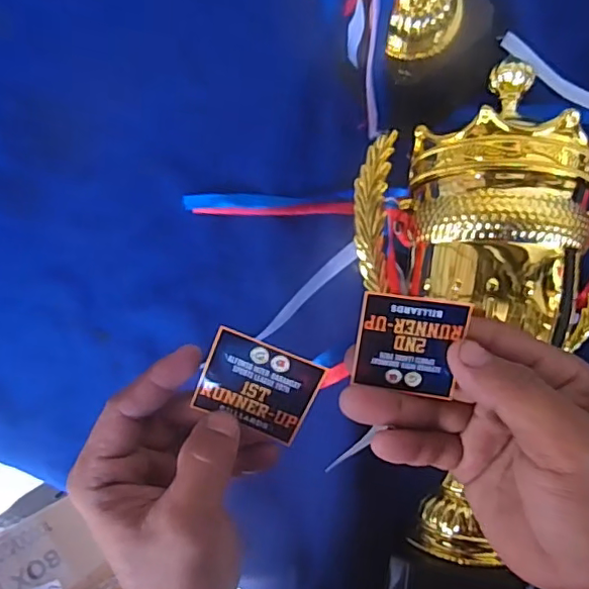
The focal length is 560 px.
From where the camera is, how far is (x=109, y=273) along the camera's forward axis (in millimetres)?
436

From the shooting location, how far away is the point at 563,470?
211 millimetres

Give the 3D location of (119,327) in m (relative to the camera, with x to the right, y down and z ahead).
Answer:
(-0.131, 0.027, 0.417)

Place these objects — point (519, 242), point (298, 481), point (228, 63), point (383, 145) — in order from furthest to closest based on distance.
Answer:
point (228, 63)
point (298, 481)
point (383, 145)
point (519, 242)

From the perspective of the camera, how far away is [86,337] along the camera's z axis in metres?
0.426

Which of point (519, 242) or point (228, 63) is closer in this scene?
point (519, 242)

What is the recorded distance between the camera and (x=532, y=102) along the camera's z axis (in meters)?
0.395

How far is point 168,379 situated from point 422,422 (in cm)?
11.8

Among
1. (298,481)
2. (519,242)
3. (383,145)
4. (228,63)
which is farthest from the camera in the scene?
(228,63)

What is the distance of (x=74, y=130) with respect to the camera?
1.473 feet

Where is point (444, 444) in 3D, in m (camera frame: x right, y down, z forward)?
(0.069, 0.071, 0.260)

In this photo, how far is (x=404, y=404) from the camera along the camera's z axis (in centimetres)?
25.5

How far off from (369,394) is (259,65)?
289 millimetres

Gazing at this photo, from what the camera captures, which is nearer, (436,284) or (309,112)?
(436,284)

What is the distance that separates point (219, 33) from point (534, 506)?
1.280 ft

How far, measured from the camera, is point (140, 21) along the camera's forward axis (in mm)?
453

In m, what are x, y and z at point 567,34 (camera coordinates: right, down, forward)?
(0.179, -0.168, 0.402)

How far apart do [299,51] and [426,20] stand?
12.0 centimetres

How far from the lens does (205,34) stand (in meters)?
0.448

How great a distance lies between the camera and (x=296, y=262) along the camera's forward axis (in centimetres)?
42.2

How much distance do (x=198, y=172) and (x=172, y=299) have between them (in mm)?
98

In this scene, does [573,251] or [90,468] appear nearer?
[90,468]

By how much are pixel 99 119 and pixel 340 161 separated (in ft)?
0.623
